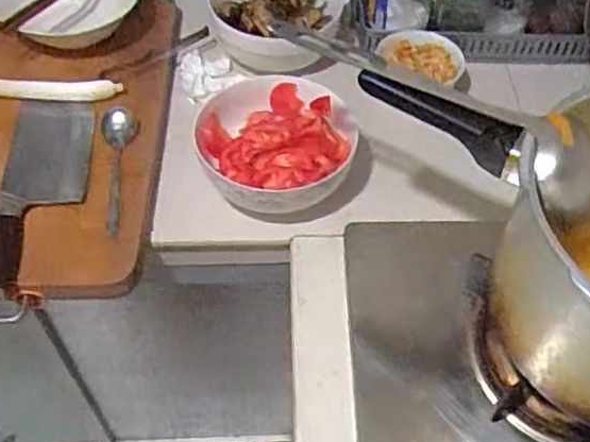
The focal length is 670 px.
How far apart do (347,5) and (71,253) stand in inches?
19.75

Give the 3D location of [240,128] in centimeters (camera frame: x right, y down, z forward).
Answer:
(-6.2, -10.7, 78.3)

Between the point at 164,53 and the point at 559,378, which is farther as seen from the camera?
the point at 164,53

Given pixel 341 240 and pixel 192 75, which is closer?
pixel 341 240

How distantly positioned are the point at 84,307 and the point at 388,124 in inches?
17.75

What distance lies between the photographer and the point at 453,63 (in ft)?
2.870

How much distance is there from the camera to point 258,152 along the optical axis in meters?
0.738

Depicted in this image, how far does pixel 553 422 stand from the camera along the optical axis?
23.73 inches

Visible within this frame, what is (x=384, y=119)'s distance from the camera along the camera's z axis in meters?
0.766

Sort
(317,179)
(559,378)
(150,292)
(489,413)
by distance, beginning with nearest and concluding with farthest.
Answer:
(559,378) → (489,413) → (317,179) → (150,292)

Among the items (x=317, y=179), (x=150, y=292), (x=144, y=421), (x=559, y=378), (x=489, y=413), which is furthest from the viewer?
(x=144, y=421)

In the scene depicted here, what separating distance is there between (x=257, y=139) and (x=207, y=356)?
402mm

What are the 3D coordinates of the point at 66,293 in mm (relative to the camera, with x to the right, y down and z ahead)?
(-223, 71, 675)

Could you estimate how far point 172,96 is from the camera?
0.884m

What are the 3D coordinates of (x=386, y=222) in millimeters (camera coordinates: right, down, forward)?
(102, 2, 749)

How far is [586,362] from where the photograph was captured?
46.9 cm

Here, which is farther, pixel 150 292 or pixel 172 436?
pixel 172 436

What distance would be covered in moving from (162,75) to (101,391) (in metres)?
0.523

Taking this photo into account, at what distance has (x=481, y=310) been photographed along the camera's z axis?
2.254ft

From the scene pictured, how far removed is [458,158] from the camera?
30.34 inches

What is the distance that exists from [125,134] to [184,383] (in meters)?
0.463

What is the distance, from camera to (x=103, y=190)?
0.752 meters

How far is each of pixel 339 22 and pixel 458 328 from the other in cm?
45.7
